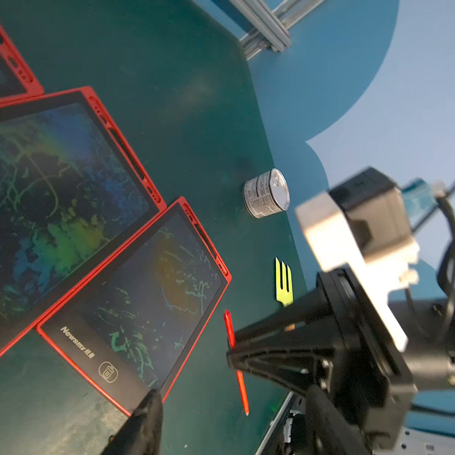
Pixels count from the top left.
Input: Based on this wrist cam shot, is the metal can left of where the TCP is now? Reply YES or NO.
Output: NO
